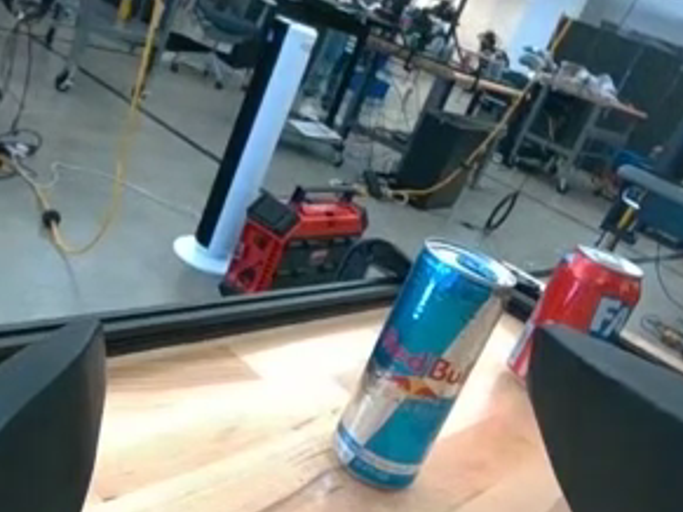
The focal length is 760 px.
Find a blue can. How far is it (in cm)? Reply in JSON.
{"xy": [449, 301], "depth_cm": 38.3}
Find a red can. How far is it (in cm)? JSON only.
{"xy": [590, 297], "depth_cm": 57.5}
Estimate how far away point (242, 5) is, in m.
4.766
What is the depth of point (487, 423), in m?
0.531
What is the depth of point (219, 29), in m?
4.910
